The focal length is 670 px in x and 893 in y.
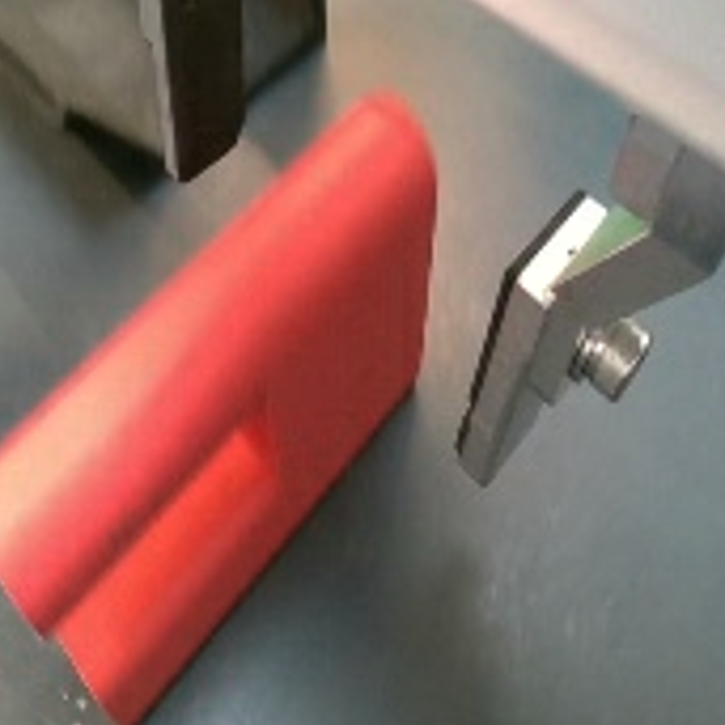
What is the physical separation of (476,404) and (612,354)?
0.084 ft

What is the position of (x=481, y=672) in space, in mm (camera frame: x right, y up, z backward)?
(26, -52, -150)

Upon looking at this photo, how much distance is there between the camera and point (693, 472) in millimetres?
174

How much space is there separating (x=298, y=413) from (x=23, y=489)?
56mm

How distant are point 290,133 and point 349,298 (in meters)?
0.113

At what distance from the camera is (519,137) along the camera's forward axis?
23.0 cm

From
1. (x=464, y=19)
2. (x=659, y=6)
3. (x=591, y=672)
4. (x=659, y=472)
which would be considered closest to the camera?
(x=659, y=6)

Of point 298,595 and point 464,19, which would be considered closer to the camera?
point 298,595

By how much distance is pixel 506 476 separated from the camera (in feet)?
0.564

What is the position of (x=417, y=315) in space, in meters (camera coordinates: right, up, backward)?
(0.013, 0.008, -0.162)

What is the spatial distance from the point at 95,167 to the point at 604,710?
0.645ft

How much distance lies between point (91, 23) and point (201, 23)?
12.0 centimetres

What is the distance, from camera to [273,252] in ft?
0.396

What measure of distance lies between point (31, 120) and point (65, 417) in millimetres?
169

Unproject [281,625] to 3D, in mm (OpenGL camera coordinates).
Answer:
(-19, -46, -153)

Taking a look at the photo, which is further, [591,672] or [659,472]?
[659,472]

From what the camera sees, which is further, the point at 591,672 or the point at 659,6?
the point at 591,672

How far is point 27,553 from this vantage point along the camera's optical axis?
0.313 ft

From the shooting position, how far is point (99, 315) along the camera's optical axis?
195 mm

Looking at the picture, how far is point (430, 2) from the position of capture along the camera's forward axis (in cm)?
26.6

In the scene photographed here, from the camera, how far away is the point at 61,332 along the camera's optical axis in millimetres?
192

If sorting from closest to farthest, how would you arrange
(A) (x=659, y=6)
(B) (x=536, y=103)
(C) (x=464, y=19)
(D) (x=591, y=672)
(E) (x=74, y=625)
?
(A) (x=659, y=6), (E) (x=74, y=625), (D) (x=591, y=672), (B) (x=536, y=103), (C) (x=464, y=19)

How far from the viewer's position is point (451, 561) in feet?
0.529
